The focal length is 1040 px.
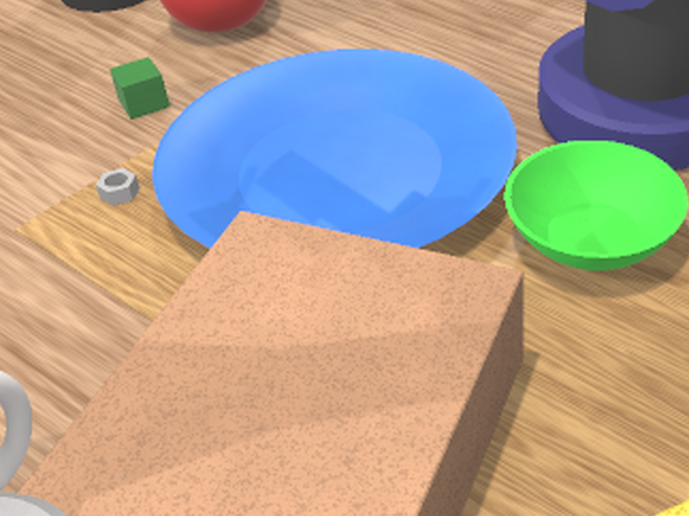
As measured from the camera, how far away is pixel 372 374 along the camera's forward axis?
0.42 m

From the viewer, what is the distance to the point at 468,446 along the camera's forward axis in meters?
0.42

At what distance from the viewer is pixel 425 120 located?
636mm

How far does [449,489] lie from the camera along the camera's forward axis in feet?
1.34

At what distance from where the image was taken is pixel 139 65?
2.233 feet

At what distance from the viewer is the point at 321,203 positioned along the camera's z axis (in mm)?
591

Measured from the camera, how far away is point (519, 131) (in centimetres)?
63.1
